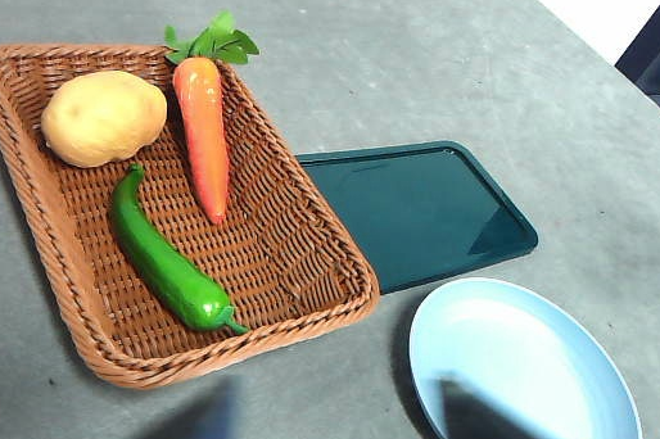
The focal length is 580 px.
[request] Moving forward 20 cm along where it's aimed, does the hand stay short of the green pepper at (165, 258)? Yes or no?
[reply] Yes
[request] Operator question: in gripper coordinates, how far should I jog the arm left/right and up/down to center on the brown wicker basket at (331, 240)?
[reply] Left: 0.5 cm, then down: 5.3 cm
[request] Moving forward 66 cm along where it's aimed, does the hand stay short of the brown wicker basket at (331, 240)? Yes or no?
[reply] No
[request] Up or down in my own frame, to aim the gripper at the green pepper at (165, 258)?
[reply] Down
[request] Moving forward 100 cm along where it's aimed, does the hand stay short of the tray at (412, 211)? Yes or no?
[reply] No
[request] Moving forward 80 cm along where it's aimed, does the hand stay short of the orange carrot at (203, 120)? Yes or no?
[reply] No
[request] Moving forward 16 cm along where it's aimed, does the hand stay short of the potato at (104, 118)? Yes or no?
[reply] Yes
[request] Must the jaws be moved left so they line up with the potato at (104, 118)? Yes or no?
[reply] Yes
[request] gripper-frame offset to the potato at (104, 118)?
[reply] Left: 16.7 cm, then up: 3.0 cm, then forward: 31.6 cm
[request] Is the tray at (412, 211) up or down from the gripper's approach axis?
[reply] Down
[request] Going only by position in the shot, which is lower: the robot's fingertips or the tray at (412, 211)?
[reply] The robot's fingertips
